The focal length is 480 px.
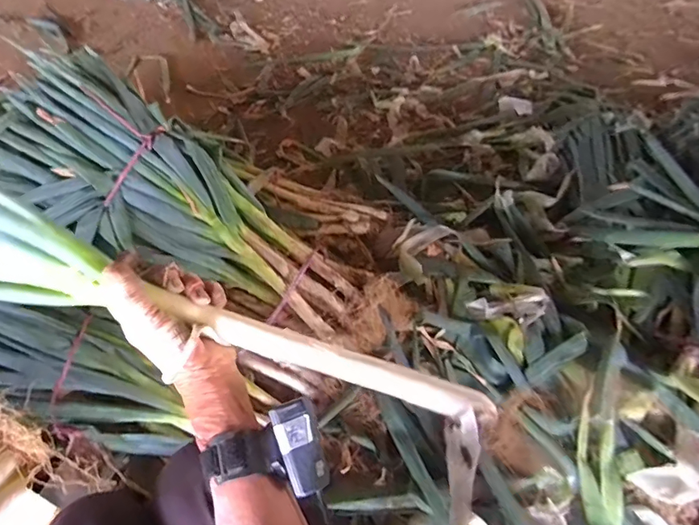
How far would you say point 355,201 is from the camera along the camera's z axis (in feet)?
3.663

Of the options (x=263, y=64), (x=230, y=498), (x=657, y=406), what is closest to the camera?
(x=230, y=498)

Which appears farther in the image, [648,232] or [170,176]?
[648,232]

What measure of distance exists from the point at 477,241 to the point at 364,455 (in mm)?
525

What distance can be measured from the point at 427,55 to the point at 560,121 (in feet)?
1.864

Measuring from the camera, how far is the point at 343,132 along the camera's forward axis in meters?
1.477

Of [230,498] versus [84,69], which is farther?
[84,69]

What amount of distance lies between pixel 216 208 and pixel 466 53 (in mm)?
1369

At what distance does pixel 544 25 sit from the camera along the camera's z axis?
2.020 metres

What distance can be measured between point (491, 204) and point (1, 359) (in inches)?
41.78

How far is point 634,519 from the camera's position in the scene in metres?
0.802

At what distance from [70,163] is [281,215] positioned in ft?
1.468

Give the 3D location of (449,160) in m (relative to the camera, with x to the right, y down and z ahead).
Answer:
(0.280, -0.294, 1.434)

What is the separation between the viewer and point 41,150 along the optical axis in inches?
35.11

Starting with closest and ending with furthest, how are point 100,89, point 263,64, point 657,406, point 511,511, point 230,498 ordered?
point 230,498 → point 511,511 → point 657,406 → point 100,89 → point 263,64

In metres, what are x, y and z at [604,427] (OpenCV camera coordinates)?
(0.401, 0.263, 0.830)

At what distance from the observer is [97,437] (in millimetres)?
807

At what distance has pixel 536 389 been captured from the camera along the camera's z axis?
0.882m

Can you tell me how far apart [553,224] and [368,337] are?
55.8cm

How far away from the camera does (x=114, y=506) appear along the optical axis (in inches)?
15.35

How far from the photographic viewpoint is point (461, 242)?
1053 millimetres

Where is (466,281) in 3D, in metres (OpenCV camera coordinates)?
(0.226, 0.037, 0.996)
